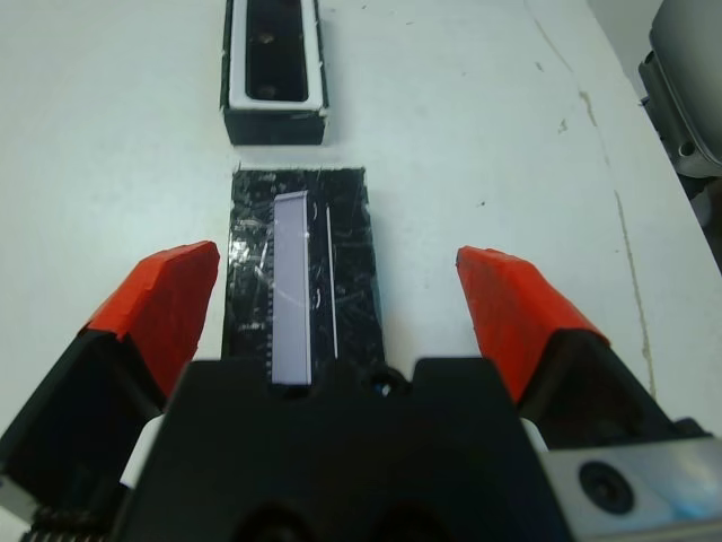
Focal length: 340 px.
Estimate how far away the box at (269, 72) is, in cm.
16.3
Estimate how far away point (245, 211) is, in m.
0.144
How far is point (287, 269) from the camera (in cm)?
13.7
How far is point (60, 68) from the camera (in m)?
0.189
